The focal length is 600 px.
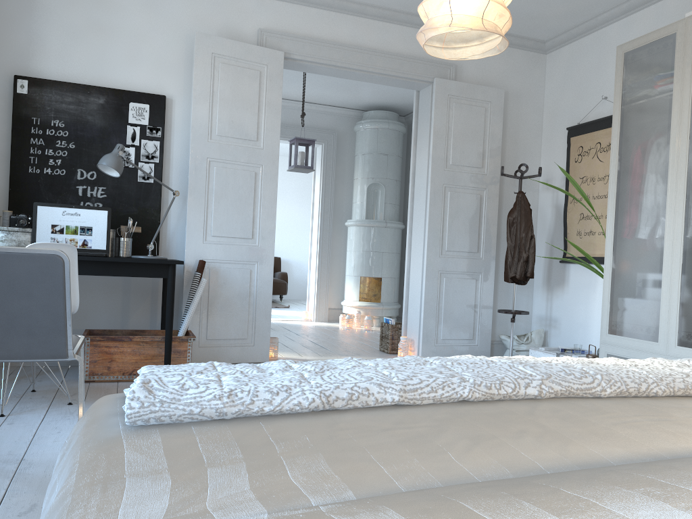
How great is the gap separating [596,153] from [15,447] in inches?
170

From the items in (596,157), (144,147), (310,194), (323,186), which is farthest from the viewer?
(310,194)

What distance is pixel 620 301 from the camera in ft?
19.2

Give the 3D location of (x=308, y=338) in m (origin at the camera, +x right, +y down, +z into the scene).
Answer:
(-0.38, 0.70, 6.12)

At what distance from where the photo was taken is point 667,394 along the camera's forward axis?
4.01 ft

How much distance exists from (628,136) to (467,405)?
5.95m

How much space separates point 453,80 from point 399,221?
9.78ft

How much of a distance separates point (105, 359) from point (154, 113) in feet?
5.71

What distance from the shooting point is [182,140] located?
4.32 meters

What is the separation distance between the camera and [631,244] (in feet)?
19.2

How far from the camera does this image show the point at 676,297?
3.13 m

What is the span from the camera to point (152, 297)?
4282mm

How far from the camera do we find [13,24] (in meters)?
3.93

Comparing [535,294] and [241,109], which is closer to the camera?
[241,109]

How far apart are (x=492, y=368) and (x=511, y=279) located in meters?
3.83

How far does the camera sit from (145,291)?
14.0 ft

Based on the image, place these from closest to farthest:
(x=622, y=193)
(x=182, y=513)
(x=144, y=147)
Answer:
(x=182, y=513), (x=144, y=147), (x=622, y=193)

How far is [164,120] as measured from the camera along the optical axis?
4221 millimetres

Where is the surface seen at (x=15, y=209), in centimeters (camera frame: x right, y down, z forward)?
(-216, -40, 392)

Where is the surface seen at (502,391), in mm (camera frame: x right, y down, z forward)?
(283, 219, 1083)

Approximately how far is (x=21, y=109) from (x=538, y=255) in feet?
13.8

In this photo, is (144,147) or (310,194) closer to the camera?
(144,147)

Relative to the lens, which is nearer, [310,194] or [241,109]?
[241,109]
